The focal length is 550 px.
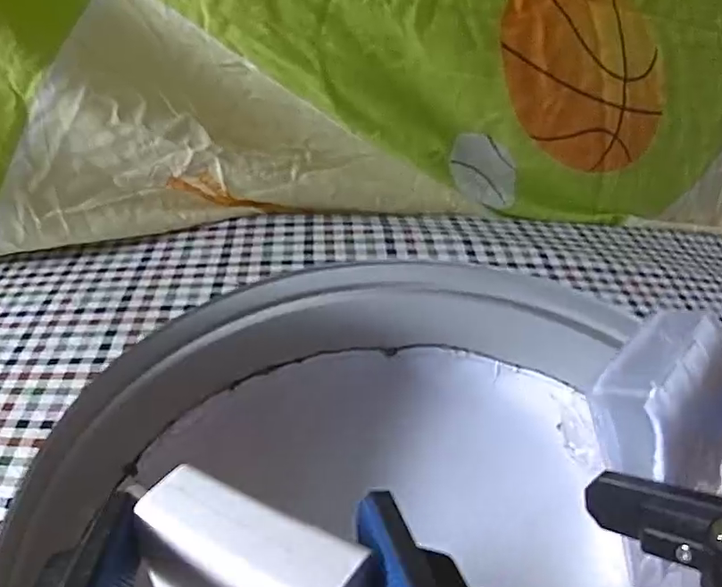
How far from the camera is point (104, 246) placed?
36.8 centimetres

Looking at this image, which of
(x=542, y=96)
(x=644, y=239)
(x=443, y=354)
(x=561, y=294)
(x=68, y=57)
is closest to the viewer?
(x=561, y=294)

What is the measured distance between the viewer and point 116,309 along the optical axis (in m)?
0.304

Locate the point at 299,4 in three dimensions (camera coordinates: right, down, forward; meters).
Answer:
(-0.029, -0.178, 0.300)

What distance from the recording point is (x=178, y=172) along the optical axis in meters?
0.357

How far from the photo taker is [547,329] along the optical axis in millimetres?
237

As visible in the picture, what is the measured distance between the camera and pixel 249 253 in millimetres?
362

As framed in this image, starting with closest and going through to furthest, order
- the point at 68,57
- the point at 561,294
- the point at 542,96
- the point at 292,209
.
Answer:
1. the point at 561,294
2. the point at 68,57
3. the point at 542,96
4. the point at 292,209

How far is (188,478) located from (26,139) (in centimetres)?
31.1

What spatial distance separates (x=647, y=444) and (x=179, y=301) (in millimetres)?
266

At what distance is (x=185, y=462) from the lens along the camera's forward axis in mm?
199

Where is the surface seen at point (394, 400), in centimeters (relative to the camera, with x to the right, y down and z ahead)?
(1.6, 4.7, 24.0)

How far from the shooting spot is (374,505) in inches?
4.18

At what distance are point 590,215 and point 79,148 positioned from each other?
0.403 metres

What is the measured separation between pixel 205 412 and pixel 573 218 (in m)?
0.353

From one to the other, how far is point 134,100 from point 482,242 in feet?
0.845

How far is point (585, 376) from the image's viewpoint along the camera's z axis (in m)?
0.238

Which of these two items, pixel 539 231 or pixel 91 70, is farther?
pixel 539 231

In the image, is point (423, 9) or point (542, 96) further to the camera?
point (542, 96)

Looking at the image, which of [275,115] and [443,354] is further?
[275,115]

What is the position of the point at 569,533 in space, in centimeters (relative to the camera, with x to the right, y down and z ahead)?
(8.7, 9.1, 19.1)

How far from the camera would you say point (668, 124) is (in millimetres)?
382

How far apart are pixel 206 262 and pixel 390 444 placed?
0.628 feet
